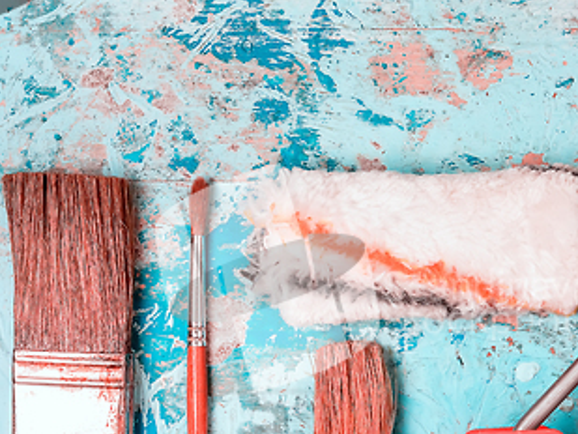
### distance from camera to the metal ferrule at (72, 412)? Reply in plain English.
About 25.1 centimetres.

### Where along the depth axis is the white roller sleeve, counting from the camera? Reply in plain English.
25.2 centimetres or so.

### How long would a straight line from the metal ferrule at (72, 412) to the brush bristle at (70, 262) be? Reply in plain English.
That's roughly 4.5 centimetres.

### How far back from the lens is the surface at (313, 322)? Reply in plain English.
The camera is 26.2 centimetres from the surface at (313, 322).

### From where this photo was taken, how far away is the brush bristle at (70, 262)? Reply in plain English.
Roughly 25.1 centimetres from the viewpoint.

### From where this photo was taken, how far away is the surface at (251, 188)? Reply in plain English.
Estimated at 26.6 centimetres.

